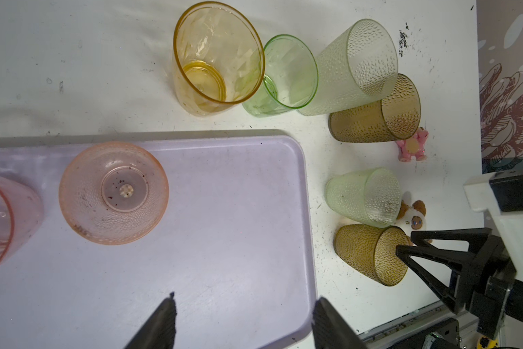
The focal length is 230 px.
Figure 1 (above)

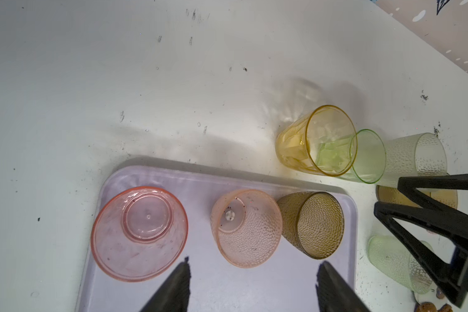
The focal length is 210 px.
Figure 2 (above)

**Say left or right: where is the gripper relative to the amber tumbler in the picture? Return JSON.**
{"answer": "left"}

